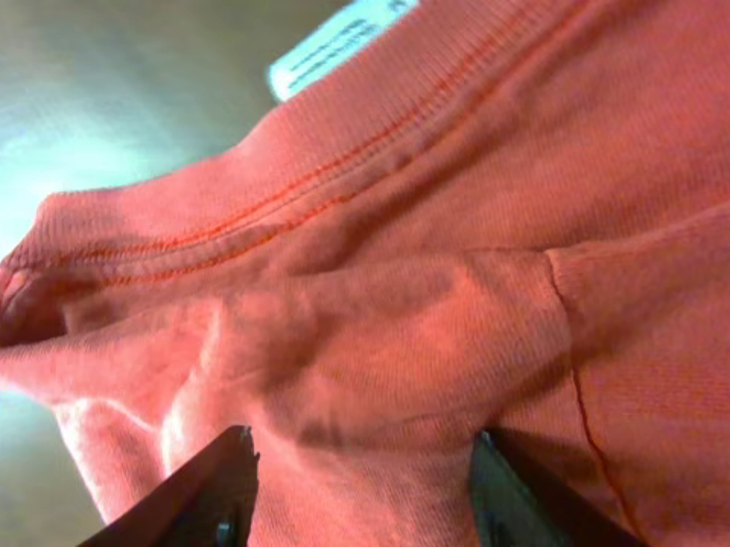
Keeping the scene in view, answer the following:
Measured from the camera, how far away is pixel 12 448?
14.0 centimetres

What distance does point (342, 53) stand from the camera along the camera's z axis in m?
0.103

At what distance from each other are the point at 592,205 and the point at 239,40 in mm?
83

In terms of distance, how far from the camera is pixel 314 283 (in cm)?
10.2

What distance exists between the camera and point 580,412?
0.092 meters

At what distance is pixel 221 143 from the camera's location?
0.371 feet

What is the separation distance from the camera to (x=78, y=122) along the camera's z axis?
125 millimetres

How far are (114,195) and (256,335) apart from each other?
0.052m

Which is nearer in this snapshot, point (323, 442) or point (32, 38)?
point (323, 442)

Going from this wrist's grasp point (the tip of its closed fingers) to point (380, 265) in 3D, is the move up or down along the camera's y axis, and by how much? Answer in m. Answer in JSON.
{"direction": "up", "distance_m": 0.036}

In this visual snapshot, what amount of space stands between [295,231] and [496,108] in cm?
4.7

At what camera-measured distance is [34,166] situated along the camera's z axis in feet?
0.429

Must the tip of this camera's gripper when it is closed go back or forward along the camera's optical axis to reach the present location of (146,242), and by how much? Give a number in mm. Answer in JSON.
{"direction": "forward", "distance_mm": 20}

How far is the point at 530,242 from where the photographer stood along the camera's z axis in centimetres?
9.4

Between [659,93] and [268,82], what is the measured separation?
7.8cm

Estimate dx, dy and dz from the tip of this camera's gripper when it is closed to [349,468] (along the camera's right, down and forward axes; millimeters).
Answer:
(-2, 5, 5)

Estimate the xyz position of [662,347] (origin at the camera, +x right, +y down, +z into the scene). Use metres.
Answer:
(0.054, 0.013, 0.089)

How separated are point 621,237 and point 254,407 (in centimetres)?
8.0

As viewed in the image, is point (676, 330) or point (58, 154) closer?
point (676, 330)

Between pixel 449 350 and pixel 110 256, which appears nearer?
pixel 449 350

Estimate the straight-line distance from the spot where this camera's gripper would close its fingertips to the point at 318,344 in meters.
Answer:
0.023

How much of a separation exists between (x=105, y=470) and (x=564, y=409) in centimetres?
10.9

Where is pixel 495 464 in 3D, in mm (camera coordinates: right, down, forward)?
(21, 31, 80)

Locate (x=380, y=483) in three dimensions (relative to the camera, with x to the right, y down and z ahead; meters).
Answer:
(0.003, 0.042, 0.099)

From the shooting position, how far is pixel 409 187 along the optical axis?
0.326ft
